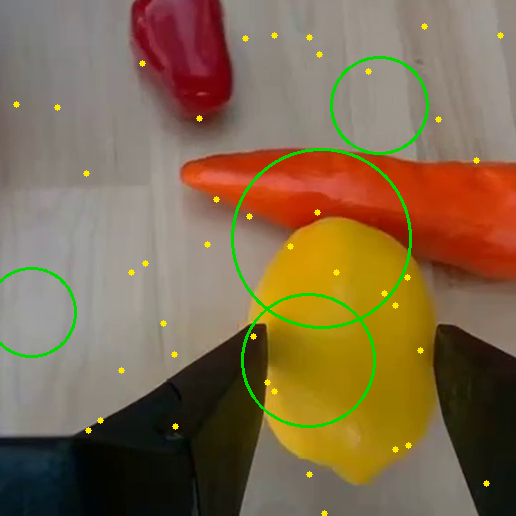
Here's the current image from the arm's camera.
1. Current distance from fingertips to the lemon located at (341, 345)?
4 millimetres.
